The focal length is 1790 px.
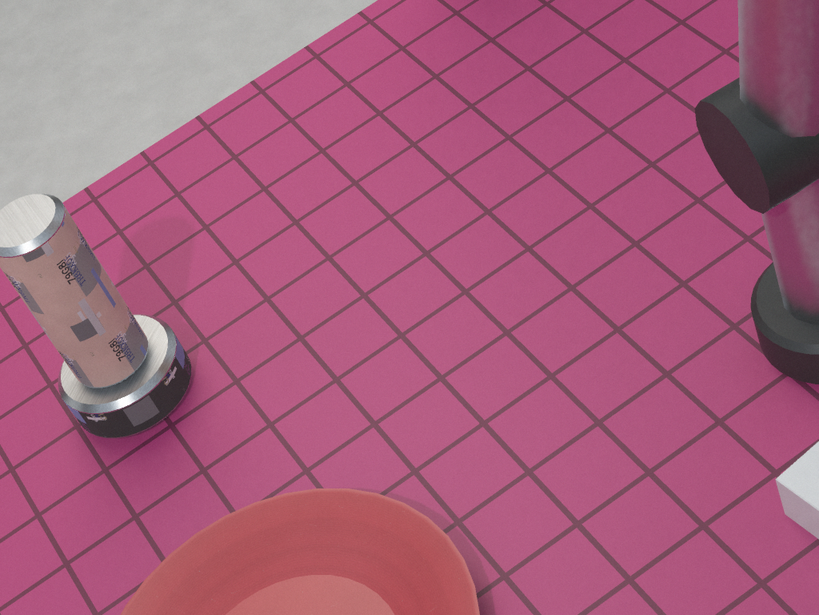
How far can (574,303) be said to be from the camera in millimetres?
1136

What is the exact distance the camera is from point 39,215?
108.7 cm

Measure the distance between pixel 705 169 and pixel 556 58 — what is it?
0.583 feet

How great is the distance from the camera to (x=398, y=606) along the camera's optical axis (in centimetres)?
101.3

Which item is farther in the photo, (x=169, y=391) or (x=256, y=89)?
(x=256, y=89)

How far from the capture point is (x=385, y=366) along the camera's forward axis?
1151 millimetres

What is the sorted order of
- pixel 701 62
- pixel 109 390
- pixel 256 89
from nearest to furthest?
pixel 109 390
pixel 701 62
pixel 256 89

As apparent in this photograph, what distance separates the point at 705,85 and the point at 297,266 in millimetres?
309

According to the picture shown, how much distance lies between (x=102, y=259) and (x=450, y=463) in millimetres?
367

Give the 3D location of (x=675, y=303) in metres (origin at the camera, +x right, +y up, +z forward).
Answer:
(0.165, 0.002, 1.109)

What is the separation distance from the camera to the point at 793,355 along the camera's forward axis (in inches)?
40.06

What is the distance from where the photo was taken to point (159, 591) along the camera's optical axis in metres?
1.058

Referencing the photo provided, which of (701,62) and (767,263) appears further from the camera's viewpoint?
(701,62)

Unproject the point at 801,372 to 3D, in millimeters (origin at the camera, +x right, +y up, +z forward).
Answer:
(225, -37, 1026)

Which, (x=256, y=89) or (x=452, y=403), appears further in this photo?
(x=256, y=89)

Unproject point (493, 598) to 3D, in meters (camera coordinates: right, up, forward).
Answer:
(0.047, -0.163, 1.003)

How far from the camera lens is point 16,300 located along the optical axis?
1.313 m

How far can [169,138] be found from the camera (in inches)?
54.62

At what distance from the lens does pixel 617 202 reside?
118.5 cm

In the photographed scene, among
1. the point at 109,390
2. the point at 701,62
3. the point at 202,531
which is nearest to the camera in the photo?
the point at 202,531

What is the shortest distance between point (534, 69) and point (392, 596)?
1.491 feet

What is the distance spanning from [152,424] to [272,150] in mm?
263

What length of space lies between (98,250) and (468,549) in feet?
1.420
